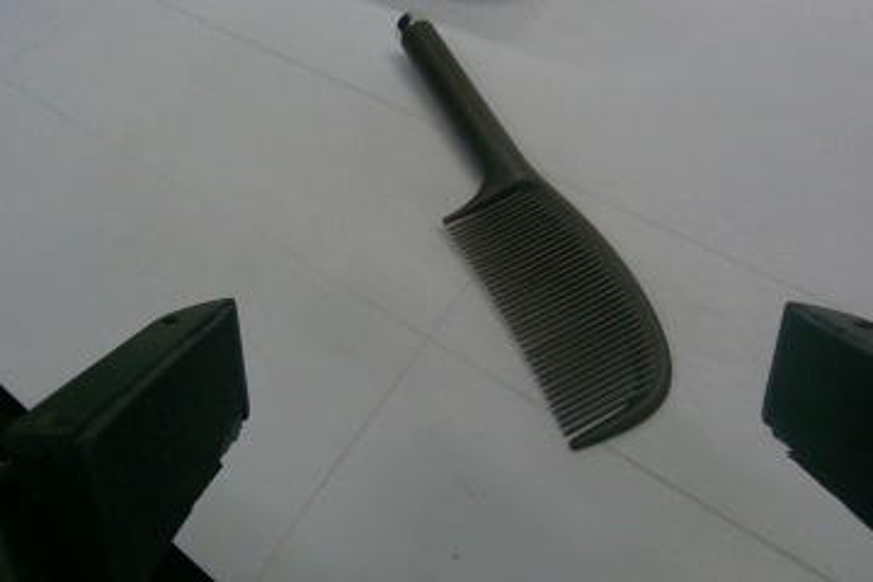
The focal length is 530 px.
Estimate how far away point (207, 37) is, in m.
0.299
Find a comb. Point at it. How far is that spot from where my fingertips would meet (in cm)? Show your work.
Where the fingertips would meet: at (496, 321), depth ~ 11.2 cm
Comb: at (571, 304), depth ~ 20.6 cm
Forward = object depth - fingertip depth = 20.6 - 11.2 = 9.4 cm
Right of the fingertips ~ 3.6 cm
Down from the fingertips ~ -0.1 cm
Distance = sqrt(forward**2 + right**2 + down**2) = sqrt(9.4**2 + 3.6**2 + (-0.1)**2) = 10.1 cm
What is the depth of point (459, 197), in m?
0.237
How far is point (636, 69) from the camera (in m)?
0.263
